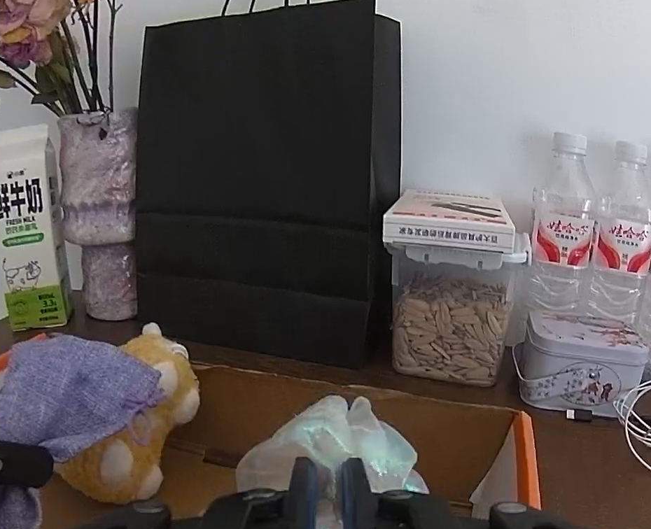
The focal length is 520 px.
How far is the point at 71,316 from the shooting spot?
1.909 feet

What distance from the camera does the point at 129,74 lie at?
614 millimetres

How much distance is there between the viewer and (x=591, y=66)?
0.443 meters

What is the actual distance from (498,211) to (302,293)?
187 millimetres

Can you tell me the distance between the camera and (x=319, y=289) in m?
0.465

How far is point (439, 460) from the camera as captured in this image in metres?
0.273

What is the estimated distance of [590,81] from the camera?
44.6 cm

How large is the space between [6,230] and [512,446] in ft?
1.780

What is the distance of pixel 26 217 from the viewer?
51.2 centimetres

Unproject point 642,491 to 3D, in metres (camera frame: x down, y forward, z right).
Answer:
(0.145, 0.280, 0.216)

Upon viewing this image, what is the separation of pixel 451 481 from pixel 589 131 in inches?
14.49

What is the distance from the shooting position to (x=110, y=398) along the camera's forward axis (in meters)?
0.228

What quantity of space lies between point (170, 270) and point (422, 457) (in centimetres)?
34.1

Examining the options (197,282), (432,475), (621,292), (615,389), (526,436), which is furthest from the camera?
(197,282)

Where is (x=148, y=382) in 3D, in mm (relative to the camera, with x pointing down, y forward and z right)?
(57, 245, -89)

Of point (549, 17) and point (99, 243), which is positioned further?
point (99, 243)

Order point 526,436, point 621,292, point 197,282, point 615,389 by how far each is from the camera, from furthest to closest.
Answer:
point 197,282 → point 621,292 → point 615,389 → point 526,436

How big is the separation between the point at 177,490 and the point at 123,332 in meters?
0.291

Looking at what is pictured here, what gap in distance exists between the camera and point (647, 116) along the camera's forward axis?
432mm

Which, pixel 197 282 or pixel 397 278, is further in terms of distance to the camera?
pixel 197 282

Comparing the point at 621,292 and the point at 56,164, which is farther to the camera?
the point at 56,164

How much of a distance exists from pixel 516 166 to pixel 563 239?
9.4cm

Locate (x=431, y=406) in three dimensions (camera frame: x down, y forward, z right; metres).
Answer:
(0.075, 0.268, 0.057)
